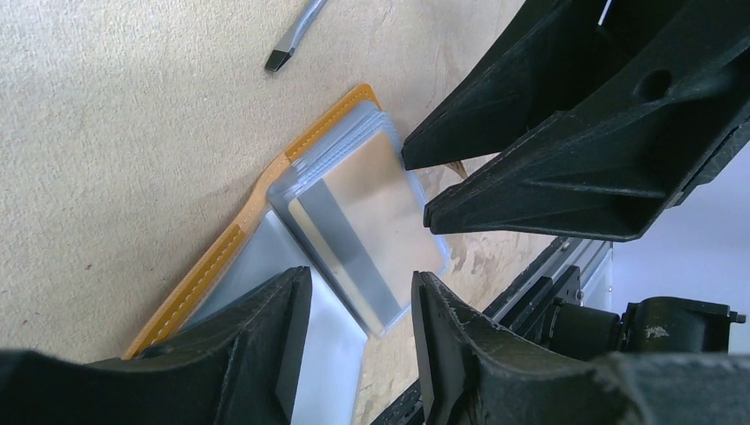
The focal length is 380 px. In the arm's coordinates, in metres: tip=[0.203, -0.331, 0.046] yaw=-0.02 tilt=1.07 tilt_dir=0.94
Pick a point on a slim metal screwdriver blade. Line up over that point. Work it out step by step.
Slim metal screwdriver blade: at (285, 48)
Spot straight below the gripper: (328, 271)
Gap right in the image ≈ -0.017 m
Gap up in the image ≈ 0.090 m
Image right, in the arm's axes = (cos(yaw), sin(yaw)) = (cos(-0.02), sin(-0.02)) = (1.000, -0.020)
Image up, in the arm's axes = (-sin(yaw), cos(yaw)) = (0.020, 1.000)
Move = gap right * image right + gap up * image up = -0.017 * (1.000, -0.020) + 0.090 * (0.020, 1.000) = (-0.015, 0.090) m
Goal = tip + move = (0.203, -0.331) + (-0.015, 0.090) = (0.188, -0.241) m
Length of the move = sqrt((-0.015)^2 + 0.090^2) = 0.091 m
Lined up before moving (within 0.02 m)? 0.091 >= 0.02, so no
